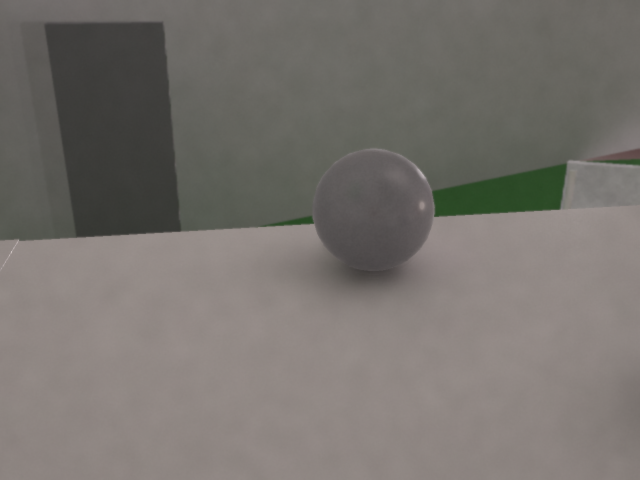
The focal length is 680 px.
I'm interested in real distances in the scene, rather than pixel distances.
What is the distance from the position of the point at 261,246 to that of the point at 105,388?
0.321 feet

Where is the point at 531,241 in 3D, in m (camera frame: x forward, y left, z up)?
(0.269, -0.084, -0.001)

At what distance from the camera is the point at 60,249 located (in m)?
0.260

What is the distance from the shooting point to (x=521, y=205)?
14.616 feet

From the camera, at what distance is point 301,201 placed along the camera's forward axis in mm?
4197

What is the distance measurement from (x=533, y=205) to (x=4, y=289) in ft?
14.742

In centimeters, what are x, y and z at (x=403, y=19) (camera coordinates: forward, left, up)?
(410.6, -50.5, 133.3)

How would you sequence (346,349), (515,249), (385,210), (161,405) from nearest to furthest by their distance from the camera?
1. (161,405)
2. (346,349)
3. (385,210)
4. (515,249)

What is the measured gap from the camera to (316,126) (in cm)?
406.3

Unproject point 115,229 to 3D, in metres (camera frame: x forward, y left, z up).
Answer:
(3.125, 0.941, 0.048)

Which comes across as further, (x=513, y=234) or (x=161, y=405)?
(x=513, y=234)

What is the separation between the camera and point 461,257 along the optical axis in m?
0.255

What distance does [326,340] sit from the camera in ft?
0.659

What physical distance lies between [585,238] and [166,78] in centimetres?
281.3

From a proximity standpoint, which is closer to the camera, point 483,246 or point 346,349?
point 346,349

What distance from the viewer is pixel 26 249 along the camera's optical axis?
0.260 m

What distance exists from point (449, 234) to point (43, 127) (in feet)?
11.051

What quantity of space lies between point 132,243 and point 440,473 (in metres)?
0.160

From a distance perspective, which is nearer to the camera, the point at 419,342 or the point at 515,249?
the point at 419,342

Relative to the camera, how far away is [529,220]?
28.9 centimetres

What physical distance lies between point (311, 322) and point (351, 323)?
0.012m

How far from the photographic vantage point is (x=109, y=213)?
3.091 metres

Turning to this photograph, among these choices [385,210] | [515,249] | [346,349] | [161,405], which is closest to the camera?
[161,405]
